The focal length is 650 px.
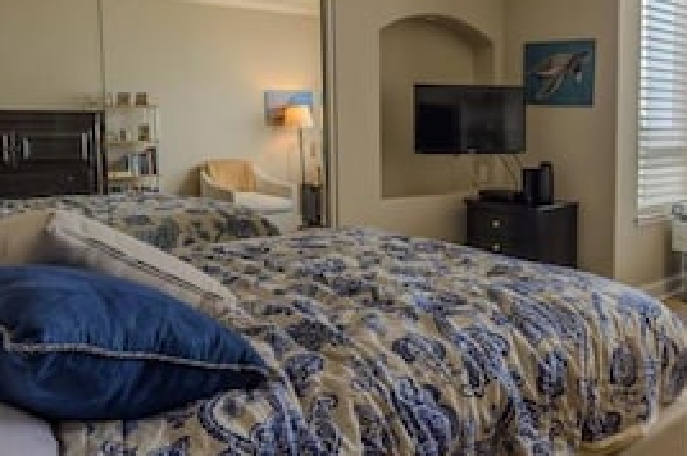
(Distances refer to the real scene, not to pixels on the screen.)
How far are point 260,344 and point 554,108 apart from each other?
3.20 m

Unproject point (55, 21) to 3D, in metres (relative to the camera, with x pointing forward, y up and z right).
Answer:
(3.09, 0.90, -1.16)

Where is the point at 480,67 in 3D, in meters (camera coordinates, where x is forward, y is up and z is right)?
(4.58, 1.18, 1.02)

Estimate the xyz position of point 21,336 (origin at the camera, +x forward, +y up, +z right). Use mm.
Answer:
(1149, -152, -452)

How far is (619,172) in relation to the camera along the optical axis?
149 inches

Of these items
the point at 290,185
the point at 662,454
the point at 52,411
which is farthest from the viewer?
the point at 290,185

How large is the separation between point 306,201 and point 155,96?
0.93 metres

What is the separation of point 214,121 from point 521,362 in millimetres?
2280

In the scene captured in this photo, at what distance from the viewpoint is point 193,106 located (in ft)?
11.1

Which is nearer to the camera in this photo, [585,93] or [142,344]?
[142,344]

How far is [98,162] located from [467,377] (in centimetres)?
224

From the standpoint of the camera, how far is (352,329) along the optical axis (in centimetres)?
166

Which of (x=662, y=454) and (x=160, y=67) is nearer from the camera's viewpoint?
(x=662, y=454)

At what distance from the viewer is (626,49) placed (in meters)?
3.67

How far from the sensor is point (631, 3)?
364 centimetres

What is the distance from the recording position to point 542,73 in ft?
13.7

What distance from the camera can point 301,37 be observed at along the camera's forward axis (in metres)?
3.64

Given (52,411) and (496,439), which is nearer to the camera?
(52,411)

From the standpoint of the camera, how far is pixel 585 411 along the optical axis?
170 cm

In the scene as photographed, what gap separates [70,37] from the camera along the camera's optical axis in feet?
10.2

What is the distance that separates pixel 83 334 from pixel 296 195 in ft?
8.36

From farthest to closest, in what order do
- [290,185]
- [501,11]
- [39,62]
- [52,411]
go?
[501,11] → [290,185] → [39,62] → [52,411]

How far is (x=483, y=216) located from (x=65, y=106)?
92.9 inches
